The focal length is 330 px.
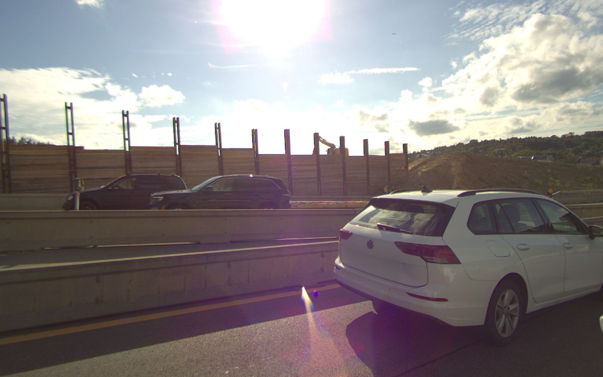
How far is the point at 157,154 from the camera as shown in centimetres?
2246

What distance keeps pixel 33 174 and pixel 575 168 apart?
74575 millimetres

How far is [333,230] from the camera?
334 centimetres

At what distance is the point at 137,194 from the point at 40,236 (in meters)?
5.88

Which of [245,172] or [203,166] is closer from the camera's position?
[203,166]

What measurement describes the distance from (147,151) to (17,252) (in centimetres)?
1674

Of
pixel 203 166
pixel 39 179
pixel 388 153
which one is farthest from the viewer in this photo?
pixel 388 153

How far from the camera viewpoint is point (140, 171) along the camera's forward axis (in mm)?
21827

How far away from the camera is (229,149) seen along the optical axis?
83.2 ft

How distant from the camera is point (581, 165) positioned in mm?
61314

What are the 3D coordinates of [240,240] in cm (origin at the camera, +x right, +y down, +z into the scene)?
(-157, 128, 840)

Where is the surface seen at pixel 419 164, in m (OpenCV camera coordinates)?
(13.41, -2.60, 37.56)

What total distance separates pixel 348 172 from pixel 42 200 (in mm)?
23903

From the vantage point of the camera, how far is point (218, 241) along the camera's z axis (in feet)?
26.9

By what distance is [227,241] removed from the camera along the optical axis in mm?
8240

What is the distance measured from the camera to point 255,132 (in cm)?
2663

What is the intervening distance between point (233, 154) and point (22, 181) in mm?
12901

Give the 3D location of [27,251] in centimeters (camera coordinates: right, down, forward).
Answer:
(-555, 122, 660)

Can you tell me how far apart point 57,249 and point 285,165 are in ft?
71.7

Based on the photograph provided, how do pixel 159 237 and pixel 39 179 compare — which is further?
pixel 39 179

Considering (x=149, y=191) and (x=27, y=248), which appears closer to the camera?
(x=27, y=248)

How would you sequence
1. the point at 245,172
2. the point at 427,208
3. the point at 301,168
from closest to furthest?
the point at 427,208
the point at 245,172
the point at 301,168

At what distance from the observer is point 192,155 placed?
2379 cm
